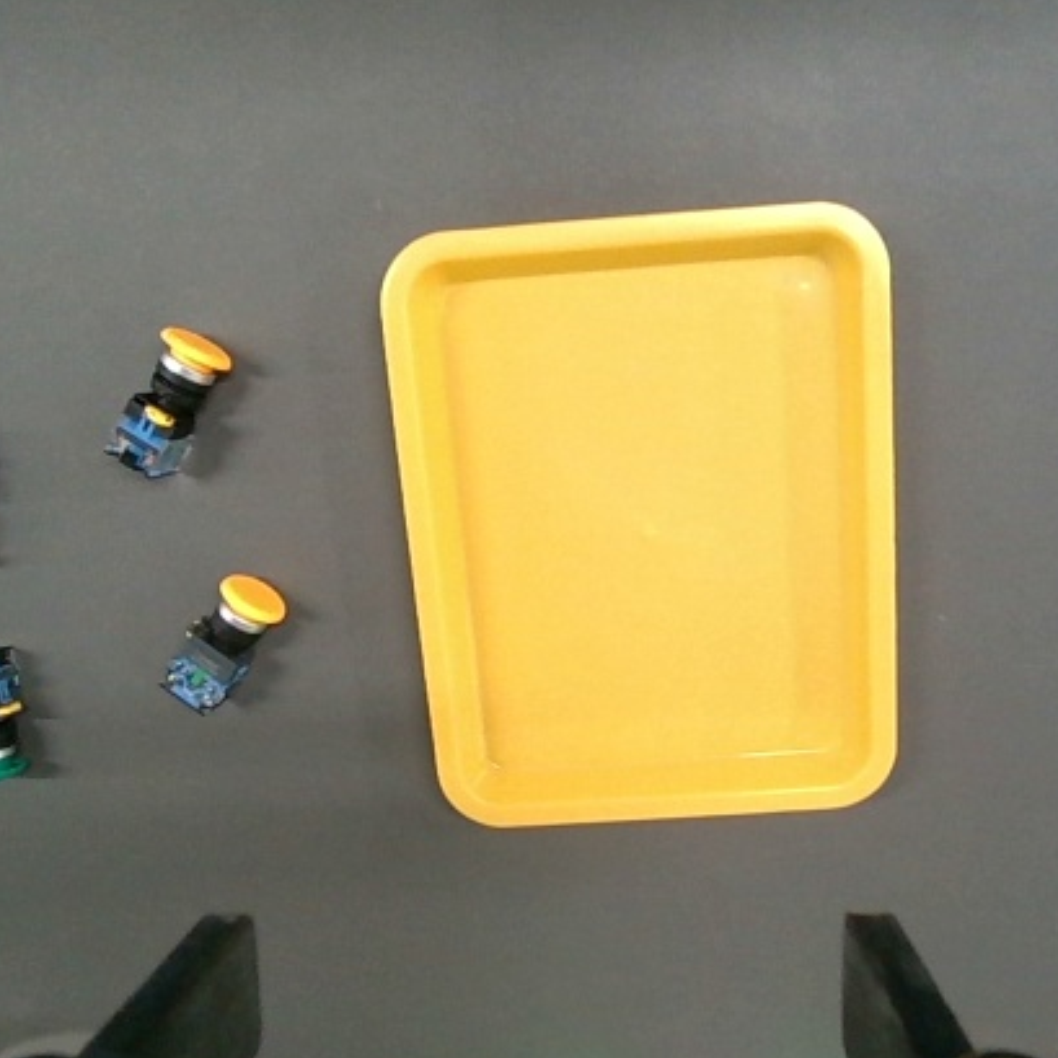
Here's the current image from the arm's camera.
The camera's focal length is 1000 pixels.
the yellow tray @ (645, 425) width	0.263 m
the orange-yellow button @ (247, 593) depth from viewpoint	0.573 m
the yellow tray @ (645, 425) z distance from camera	0.559 m
